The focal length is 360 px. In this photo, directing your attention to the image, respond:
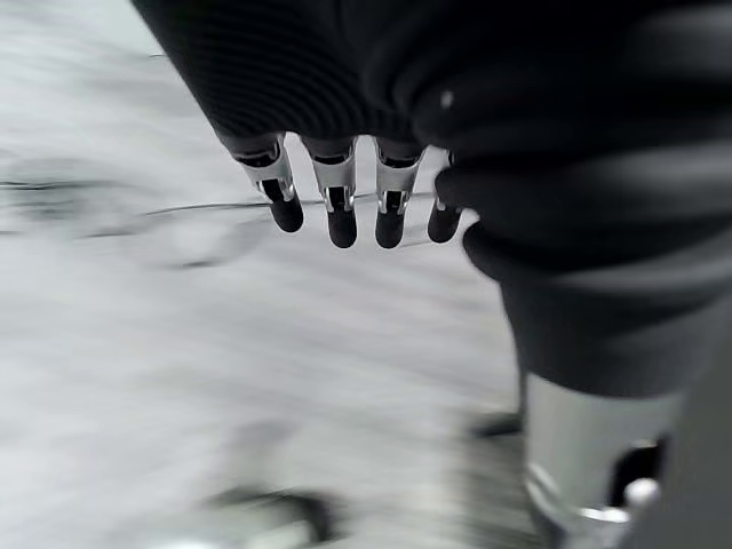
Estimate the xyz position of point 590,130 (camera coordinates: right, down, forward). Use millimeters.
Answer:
(27, -21, 44)

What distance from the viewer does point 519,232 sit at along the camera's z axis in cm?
5.7

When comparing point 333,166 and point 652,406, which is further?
point 333,166

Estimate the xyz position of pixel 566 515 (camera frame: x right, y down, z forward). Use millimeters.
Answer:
(47, 53, 86)

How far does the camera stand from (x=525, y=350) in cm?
7.1

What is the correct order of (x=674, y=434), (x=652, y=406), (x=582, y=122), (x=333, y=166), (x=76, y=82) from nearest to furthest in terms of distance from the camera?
(x=582, y=122)
(x=652, y=406)
(x=333, y=166)
(x=674, y=434)
(x=76, y=82)

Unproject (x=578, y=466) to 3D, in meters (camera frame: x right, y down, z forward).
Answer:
(0.044, 0.036, 0.077)

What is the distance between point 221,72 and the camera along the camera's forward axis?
0.06 meters

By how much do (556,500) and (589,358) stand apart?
4.7cm

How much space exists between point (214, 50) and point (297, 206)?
4.97 inches

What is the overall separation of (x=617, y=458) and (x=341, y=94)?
0.09m

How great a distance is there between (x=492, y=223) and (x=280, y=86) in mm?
47

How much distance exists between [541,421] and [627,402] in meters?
0.02

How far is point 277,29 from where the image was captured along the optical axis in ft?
0.18

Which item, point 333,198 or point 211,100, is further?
point 333,198

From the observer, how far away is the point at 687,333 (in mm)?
55

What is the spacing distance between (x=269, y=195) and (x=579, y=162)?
0.443 feet

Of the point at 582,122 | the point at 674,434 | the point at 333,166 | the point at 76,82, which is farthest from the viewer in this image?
the point at 76,82

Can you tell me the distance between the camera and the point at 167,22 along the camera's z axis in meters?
0.06

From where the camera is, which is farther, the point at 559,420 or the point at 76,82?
the point at 76,82

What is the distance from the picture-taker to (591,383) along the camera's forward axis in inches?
2.48

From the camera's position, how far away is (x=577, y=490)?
8.1 centimetres

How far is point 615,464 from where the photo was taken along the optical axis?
0.233ft
